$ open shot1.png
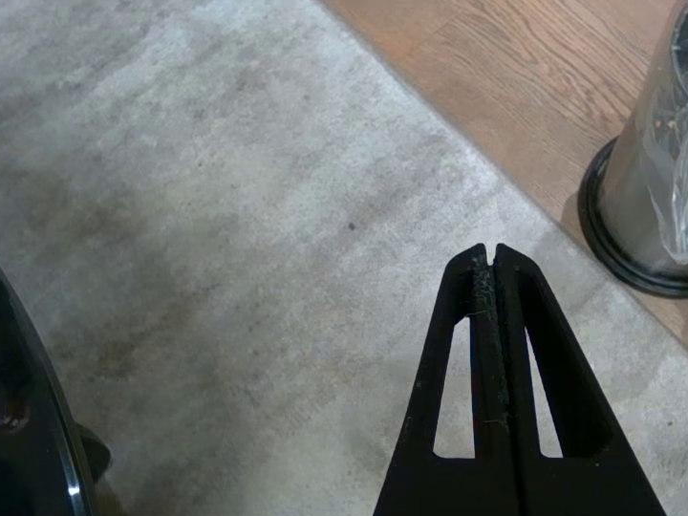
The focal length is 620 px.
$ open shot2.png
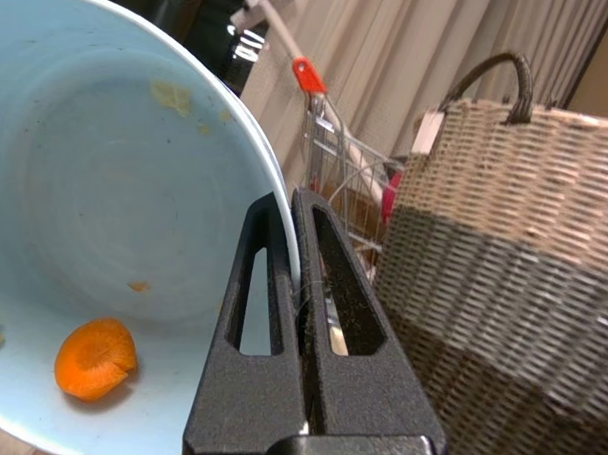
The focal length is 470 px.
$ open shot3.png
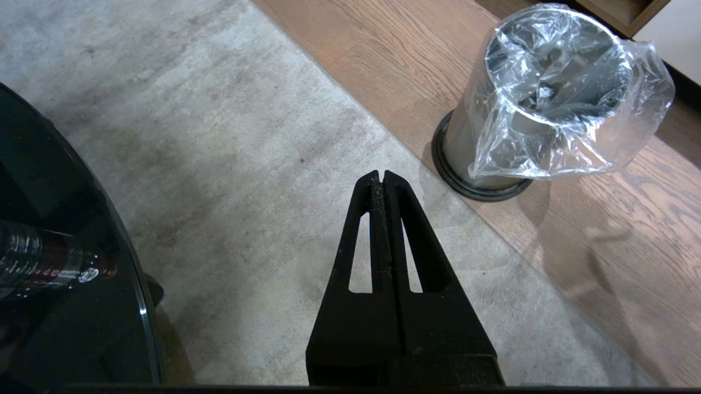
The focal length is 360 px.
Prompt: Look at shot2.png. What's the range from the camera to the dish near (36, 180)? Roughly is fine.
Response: That's 153 mm.

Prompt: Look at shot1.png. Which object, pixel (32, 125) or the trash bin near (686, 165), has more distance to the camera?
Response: I'd go with pixel (32, 125).

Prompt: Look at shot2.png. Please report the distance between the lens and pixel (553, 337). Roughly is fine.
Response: Roughly 487 mm.

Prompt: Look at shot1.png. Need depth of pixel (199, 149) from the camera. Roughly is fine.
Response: Maybe 888 mm.

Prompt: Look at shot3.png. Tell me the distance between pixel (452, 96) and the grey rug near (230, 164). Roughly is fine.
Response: They're about 540 mm apart.

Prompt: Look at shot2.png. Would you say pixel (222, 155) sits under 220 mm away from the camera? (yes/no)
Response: yes

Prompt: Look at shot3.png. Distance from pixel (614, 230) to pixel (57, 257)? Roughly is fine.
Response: I get 941 mm.

